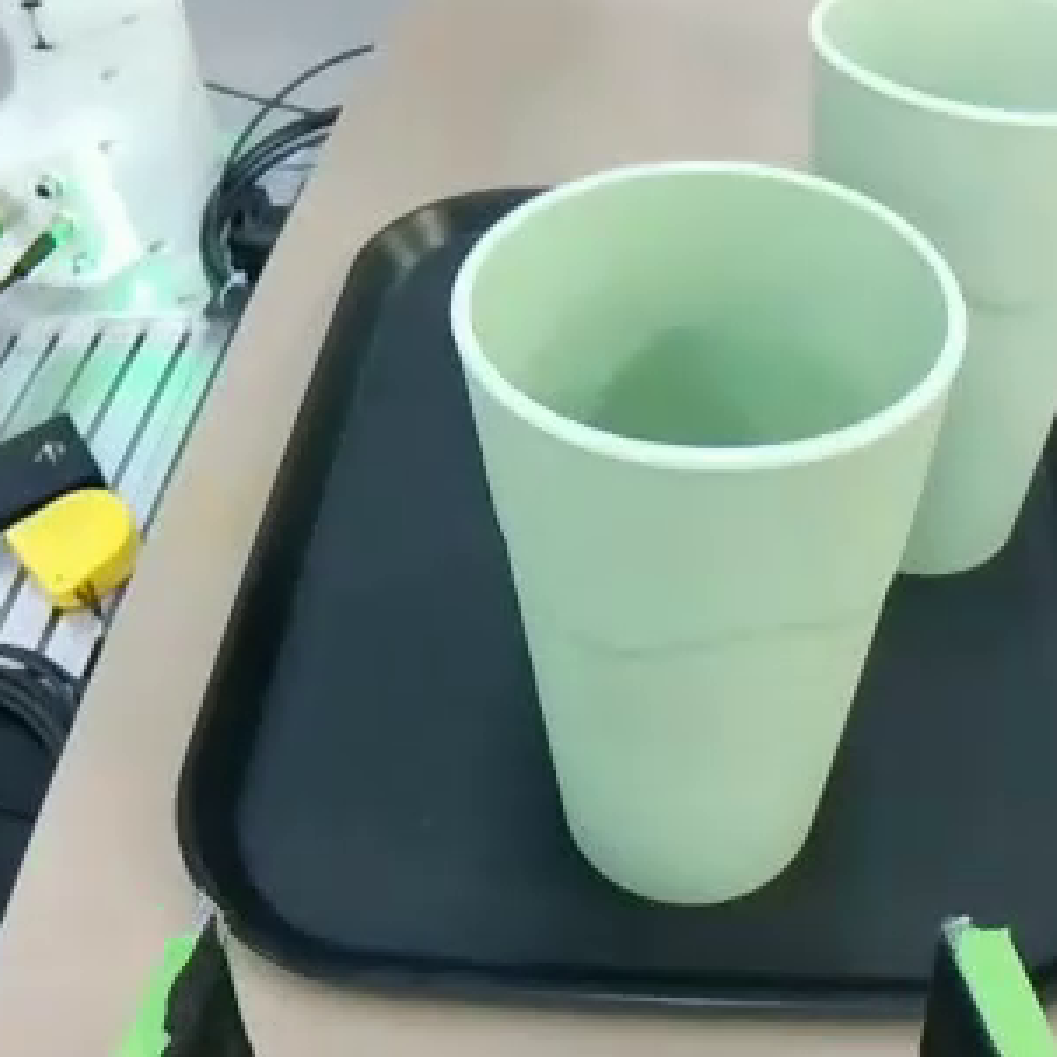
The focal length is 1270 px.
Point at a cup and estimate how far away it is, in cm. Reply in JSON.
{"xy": [708, 348], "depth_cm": 25.8}
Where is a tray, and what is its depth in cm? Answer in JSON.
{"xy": [365, 803], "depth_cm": 33.0}
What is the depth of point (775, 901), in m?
0.307
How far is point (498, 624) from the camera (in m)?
0.367
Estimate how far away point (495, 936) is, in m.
0.304
